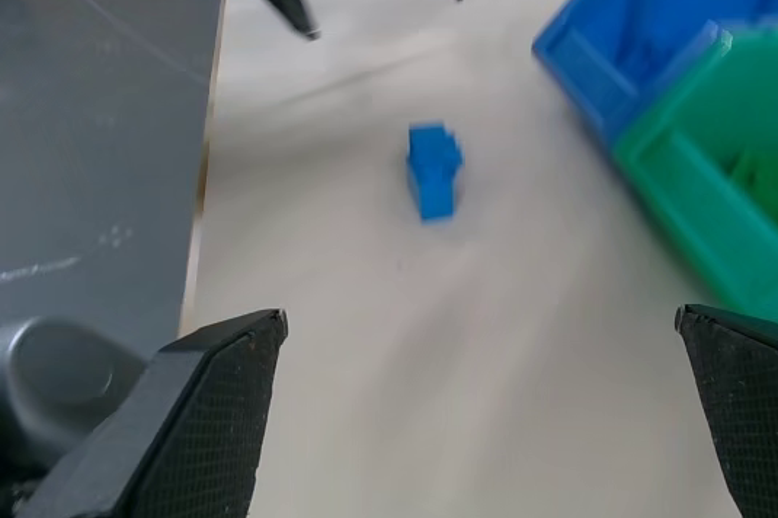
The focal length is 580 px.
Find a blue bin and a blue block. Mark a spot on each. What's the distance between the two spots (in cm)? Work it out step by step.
Blue bin: at (644, 15), depth ≈ 33.0 cm
Blue block: at (434, 160), depth ≈ 27.3 cm
Difference across the image ≈ 15.3 cm
Depth difference = 33.0 − 27.3 = 5.7 cm
Total distance = √(difference across the image² + depth difference²) = √(15.3² + 5.7²) = 16.3 cm
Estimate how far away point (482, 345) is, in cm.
21.4
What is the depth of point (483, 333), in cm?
21.8
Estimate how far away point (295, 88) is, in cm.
36.1
